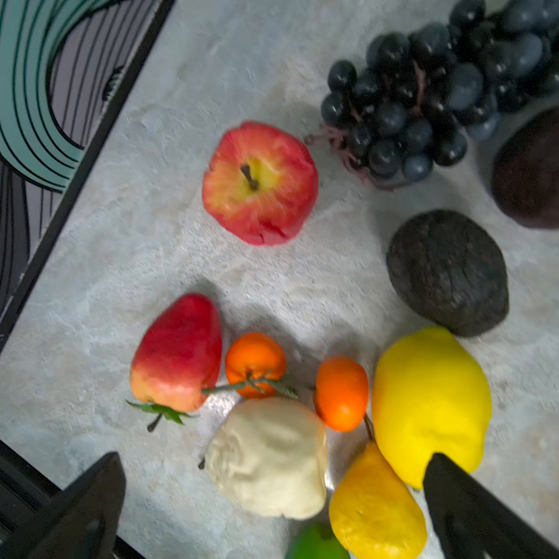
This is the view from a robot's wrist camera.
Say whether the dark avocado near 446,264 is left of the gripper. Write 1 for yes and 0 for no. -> 0
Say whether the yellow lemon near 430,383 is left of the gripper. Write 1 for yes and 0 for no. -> 0
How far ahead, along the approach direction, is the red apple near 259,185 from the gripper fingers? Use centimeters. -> 11.3 centimeters forward.
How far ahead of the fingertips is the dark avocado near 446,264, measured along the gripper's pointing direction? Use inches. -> Roughly 3.6 inches.
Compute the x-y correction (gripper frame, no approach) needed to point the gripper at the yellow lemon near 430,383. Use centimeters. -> Move 8.8 centimeters right and 3.3 centimeters down.
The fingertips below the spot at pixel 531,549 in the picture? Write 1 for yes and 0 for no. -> 0.
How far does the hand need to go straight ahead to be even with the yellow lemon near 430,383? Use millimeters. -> The yellow lemon near 430,383: 69 millimeters.
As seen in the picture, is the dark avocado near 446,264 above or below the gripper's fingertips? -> In the picture, the dark avocado near 446,264 is above the gripper's fingertips.
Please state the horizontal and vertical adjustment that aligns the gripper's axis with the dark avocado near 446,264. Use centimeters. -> Shift 9.3 centimeters right and 2.4 centimeters up.
